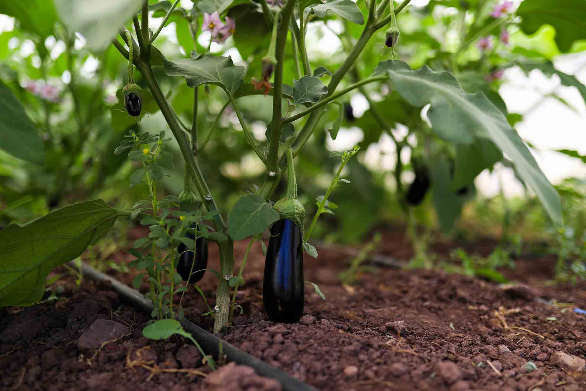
Q1. What's the distance between the thick green stalk @ 182,142 and the large eggplant leaf @ 469,122? Use cm. Digits only.
A1. 35.7

Q2. Kindly provide the distance between the hanging eggplant @ 286,258 and the small rock in soil @ 101,334. Use cm. Digits only.
A2. 24.5

Q3. I need the length of the small rock in soil @ 101,334. Use cm. Digits only.
A3. 6.1

Q4. would the hanging eggplant @ 286,258 be more than 8 cm across
A4. No

Q5. Tell me the distance from the camera to the small rock in soil @ 101,334. Use cm. Digits only.
A5. 79.1

Q6. How long is the hanging eggplant @ 286,258, measured along its longest visible side? Use cm. Digits only.
A6. 21.4

